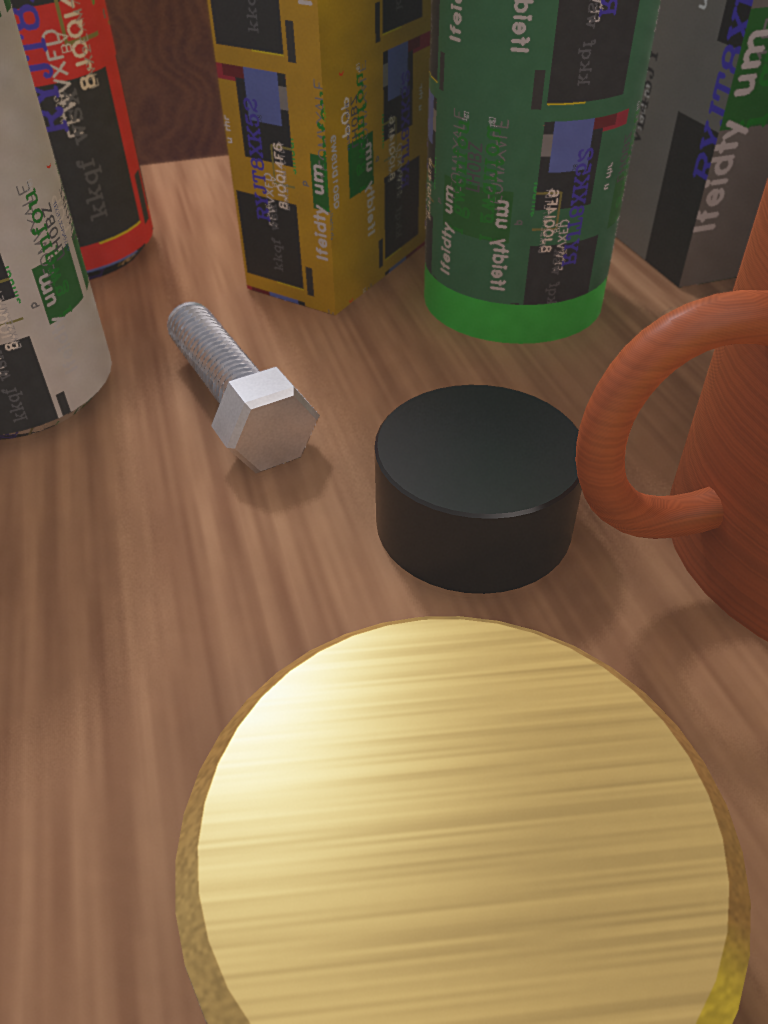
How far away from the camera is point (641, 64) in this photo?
23.5 cm

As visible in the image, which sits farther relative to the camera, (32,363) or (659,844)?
(32,363)

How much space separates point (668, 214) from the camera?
306mm

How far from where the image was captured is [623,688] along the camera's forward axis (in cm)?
13.7

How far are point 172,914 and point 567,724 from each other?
0.079m

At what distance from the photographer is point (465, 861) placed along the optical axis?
116 millimetres

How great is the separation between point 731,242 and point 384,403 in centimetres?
15.3

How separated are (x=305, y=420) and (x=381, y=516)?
4.2 cm

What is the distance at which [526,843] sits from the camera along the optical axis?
11.8cm

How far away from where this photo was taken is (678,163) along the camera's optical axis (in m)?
0.294

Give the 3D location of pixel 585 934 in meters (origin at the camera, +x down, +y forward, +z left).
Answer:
(0.057, 0.109, -0.027)

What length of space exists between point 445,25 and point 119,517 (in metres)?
0.168

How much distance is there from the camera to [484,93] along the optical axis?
23.3cm

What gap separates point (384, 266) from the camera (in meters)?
0.316

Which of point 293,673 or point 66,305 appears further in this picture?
point 66,305

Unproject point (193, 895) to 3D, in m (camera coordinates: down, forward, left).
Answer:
(0.054, 0.114, 0.027)

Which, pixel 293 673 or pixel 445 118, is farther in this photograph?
pixel 445 118
